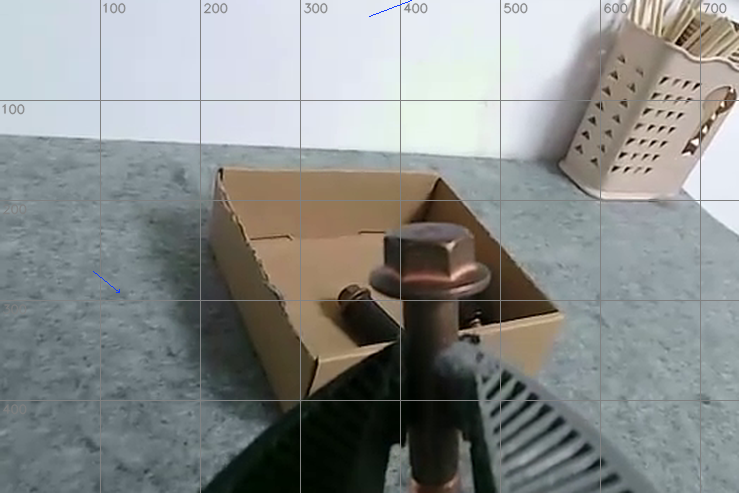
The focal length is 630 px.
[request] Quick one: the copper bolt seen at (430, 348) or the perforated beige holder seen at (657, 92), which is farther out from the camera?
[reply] The perforated beige holder
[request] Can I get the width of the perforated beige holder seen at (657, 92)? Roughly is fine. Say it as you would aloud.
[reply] Thirteen centimetres
